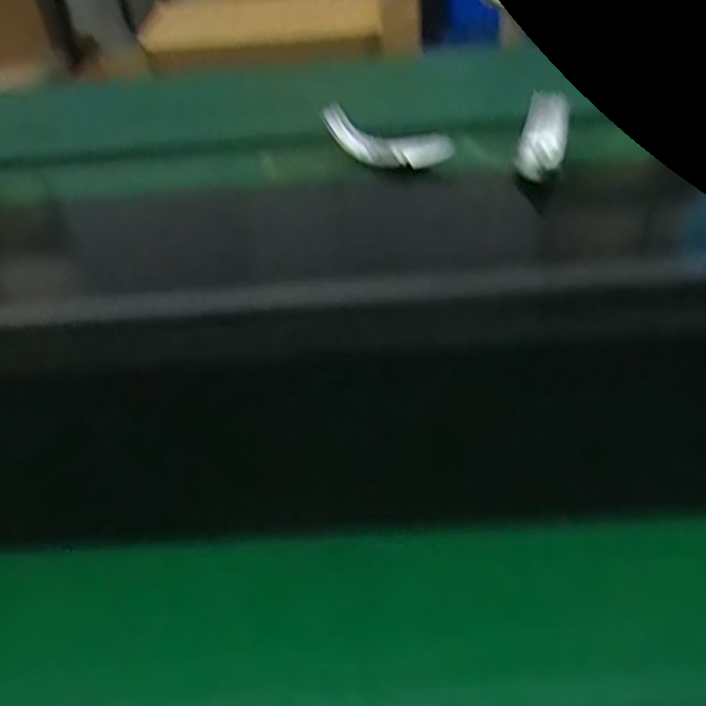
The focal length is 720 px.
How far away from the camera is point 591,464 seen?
1.329m

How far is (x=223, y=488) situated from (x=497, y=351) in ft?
2.232

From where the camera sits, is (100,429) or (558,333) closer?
(558,333)

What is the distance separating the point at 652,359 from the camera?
1274 mm

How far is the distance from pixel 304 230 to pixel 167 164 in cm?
33.4

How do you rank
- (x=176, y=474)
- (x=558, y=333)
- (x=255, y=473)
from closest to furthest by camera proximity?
1. (x=558, y=333)
2. (x=255, y=473)
3. (x=176, y=474)

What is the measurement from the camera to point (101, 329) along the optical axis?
1243 millimetres

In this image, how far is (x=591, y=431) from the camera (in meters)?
1.302

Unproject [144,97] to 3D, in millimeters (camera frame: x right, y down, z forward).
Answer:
(-363, -446, 1253)

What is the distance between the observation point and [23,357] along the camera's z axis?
126.1 cm

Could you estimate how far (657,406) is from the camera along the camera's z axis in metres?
1.303

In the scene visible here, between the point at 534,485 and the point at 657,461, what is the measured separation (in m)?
0.234

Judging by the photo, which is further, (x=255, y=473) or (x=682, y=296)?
(x=255, y=473)

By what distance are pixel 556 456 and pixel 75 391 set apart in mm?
907

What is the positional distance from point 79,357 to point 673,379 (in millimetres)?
1059

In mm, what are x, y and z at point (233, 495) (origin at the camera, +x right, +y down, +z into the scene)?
(-254, 303, 1530)

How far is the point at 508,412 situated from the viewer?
49.73 inches

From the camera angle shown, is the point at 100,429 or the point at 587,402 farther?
the point at 100,429

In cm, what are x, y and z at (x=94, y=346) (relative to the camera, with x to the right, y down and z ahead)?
(-45.8, -1.1, 127.4)

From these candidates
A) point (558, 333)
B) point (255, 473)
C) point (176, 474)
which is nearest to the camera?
point (558, 333)

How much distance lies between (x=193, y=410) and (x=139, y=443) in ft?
0.555

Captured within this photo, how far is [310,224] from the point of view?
1.394m

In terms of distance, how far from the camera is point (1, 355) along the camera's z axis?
1.234 metres
